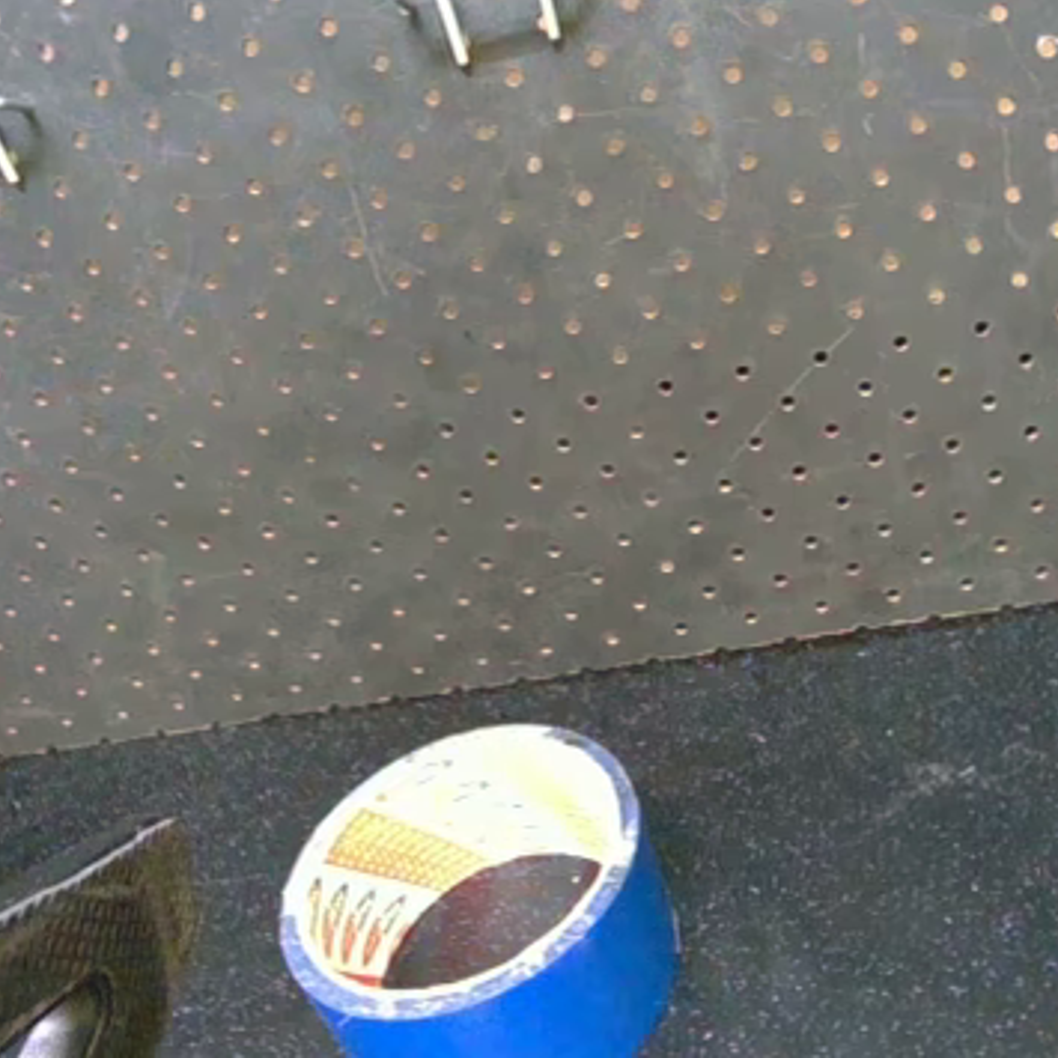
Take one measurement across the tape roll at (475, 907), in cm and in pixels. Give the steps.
Physical size ≈ 9.8 cm
Edges: (284, 891), (663, 891)
Apparent size = 663 − 284 = 379 px
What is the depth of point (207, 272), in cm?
32.7
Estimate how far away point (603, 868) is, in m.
0.240
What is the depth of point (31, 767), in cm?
40.3
